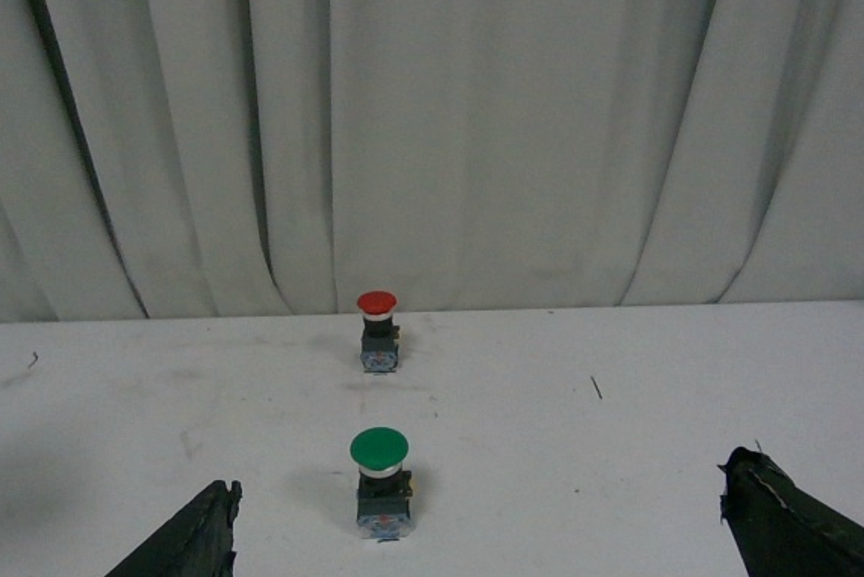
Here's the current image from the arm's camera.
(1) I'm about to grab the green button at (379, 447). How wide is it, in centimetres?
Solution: roughly 3.7 centimetres
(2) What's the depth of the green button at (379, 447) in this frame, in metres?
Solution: roughly 0.391 metres
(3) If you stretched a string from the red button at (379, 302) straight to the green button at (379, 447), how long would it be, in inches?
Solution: roughly 8.6 inches
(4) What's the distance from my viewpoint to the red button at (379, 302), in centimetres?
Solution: roughly 58.0 centimetres
